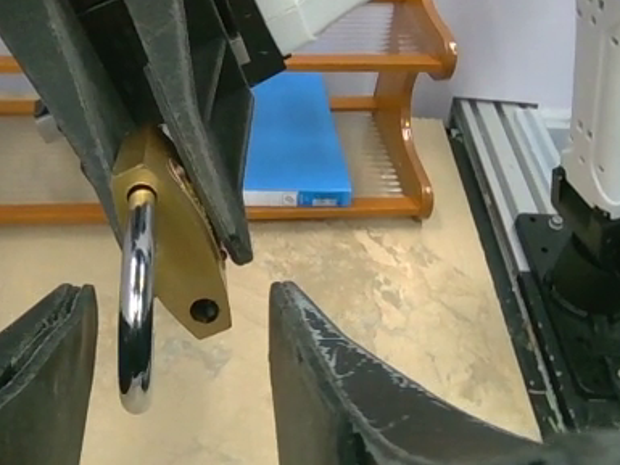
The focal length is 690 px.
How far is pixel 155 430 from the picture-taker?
1.664ft

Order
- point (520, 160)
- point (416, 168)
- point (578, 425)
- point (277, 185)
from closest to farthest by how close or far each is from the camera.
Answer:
point (578, 425), point (277, 185), point (416, 168), point (520, 160)

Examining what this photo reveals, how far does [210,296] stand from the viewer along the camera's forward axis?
6.61 inches

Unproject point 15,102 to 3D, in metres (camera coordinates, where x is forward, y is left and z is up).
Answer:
(0.722, 0.326, 0.143)

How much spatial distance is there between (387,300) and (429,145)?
24.0 centimetres

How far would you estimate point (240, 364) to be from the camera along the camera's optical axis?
1.834 feet

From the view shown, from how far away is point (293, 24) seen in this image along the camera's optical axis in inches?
12.46

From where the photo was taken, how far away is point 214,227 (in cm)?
17.8

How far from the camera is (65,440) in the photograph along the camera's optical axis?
0.372 feet

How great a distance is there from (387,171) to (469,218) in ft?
0.308

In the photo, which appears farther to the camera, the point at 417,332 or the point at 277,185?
the point at 277,185

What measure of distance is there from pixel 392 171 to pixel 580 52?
30.0 centimetres

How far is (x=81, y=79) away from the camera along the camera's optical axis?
178 millimetres

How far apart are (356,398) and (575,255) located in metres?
0.553

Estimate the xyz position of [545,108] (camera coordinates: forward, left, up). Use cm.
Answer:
(86.1, -27.7, 15.0)

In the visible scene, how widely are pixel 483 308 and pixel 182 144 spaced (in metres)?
0.502

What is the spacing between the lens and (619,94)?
445 millimetres

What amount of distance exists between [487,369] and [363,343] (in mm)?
100

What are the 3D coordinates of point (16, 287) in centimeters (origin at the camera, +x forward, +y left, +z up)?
(57.6, 25.4, -4.8)

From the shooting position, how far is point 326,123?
0.736 metres

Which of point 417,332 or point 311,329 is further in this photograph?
point 417,332

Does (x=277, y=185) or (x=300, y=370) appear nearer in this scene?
(x=300, y=370)

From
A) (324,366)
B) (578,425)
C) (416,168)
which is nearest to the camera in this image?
(324,366)
